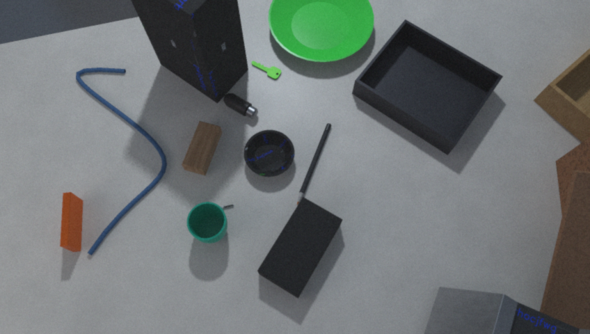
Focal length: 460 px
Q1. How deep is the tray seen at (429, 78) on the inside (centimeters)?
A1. 3.3 cm.

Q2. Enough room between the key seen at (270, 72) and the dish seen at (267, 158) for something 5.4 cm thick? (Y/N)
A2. Y.

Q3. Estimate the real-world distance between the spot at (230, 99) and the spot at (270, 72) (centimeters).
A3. 8.2 cm.

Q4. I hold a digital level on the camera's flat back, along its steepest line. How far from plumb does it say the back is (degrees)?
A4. 69°.

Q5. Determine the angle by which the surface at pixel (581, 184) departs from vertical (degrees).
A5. 55°.

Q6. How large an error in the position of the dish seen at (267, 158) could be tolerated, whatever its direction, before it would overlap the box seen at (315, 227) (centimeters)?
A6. 4.6 cm.

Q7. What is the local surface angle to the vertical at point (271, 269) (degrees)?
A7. 90°.

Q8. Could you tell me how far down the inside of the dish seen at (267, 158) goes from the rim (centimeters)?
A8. 1.6 cm.

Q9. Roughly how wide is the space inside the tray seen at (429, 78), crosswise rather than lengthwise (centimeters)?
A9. 12.6 cm.

